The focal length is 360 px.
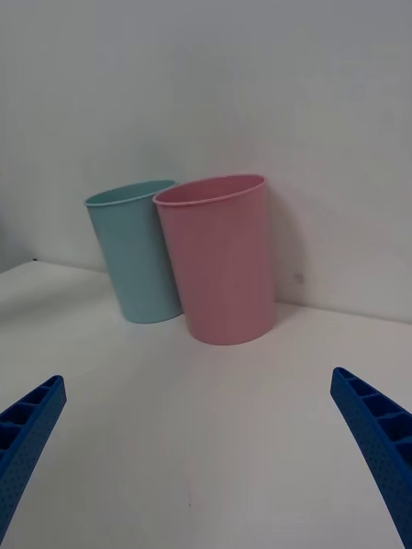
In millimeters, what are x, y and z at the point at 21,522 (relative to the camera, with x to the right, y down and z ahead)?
(-176, 238, 332)

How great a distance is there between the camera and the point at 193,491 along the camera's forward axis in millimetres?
335

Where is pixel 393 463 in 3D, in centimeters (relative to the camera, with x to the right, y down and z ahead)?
(5.2, 5.2, 9.9)

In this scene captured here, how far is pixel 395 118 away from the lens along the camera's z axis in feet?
1.409

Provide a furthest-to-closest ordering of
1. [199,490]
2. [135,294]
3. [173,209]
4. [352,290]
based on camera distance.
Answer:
1. [135,294]
2. [352,290]
3. [173,209]
4. [199,490]

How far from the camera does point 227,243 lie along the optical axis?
0.472m

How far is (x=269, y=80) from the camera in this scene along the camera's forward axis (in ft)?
1.624

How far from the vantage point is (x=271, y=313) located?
56.3cm

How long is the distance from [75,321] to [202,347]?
288 mm

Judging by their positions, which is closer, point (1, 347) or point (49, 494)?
point (49, 494)

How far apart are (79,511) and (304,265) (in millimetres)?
449

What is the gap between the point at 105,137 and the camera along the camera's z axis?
0.714m

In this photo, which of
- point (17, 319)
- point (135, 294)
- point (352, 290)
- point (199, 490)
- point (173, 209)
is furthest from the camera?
point (17, 319)

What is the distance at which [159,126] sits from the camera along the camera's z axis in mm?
631

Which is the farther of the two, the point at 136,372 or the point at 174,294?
the point at 174,294

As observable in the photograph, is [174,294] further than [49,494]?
Yes

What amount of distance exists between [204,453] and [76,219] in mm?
700

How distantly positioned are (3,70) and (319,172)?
0.759 m

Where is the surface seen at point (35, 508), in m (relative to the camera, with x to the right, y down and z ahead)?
(-0.169, 0.232, 0.345)

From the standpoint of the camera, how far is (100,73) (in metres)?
0.654

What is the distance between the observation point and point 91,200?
2.105 ft

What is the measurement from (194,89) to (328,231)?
0.302 meters

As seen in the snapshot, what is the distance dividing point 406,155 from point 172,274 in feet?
1.217
